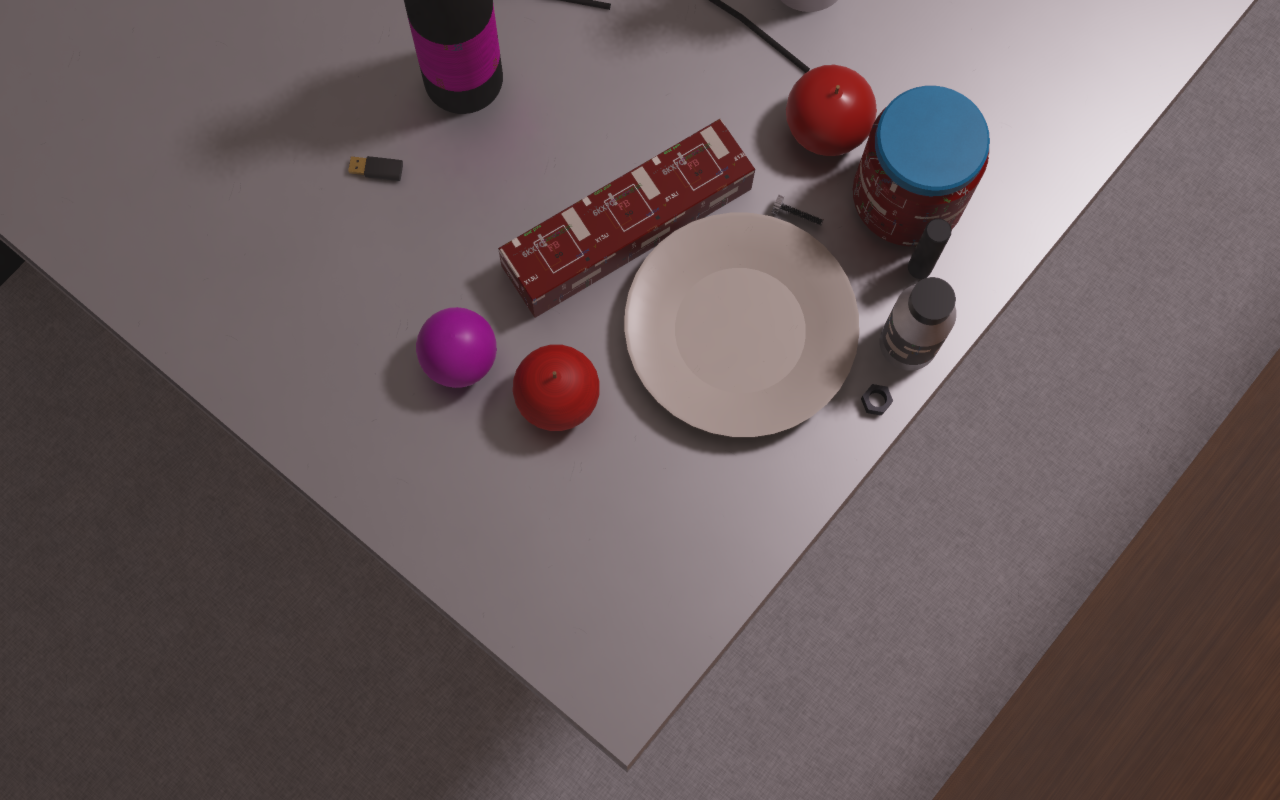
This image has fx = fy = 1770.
Of the ball at pixel column 456, row 347 and point column 976, row 353, the one with the larger depth is point column 976, row 353.
The depth at the nut at pixel column 878, row 390 is one hundred twenty-seven centimetres.
From where the picture was taken, point column 1121, row 794 is about one hundred twenty-two centimetres away.
The depth at the plug at pixel column 376, row 167 is one hundred thirty-one centimetres.
From where the picture was taken, the bolt at pixel column 794, row 211 is about one hundred thirty centimetres away.
From the lens, point column 697, row 225 is about one hundred twenty-nine centimetres away.
Point column 776, row 331 is at a depth of one hundred twenty-eight centimetres.
